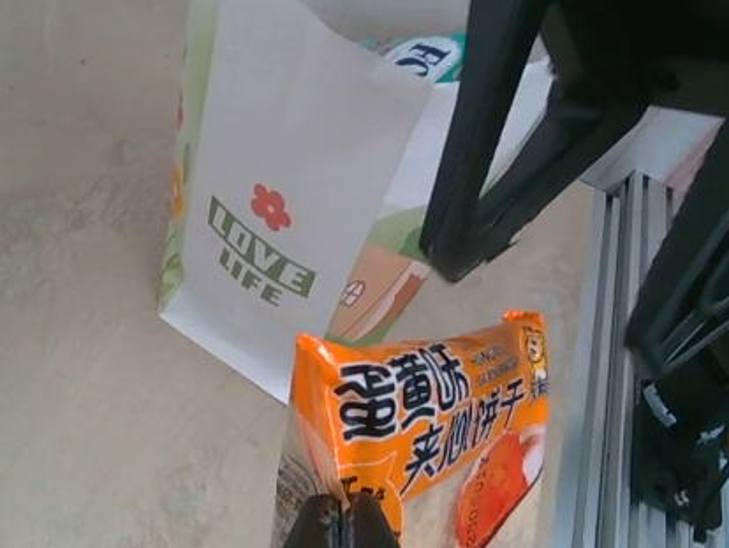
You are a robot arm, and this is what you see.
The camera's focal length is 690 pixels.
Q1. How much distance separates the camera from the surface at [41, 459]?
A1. About 37.3 centimeters

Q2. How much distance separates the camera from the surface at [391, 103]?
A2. About 28.9 centimeters

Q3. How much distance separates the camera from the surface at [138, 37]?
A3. About 63.3 centimeters

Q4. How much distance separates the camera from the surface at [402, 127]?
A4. About 29.6 centimeters

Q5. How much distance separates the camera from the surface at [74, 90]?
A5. About 56.2 centimeters

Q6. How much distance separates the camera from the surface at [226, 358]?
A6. About 45.1 centimeters

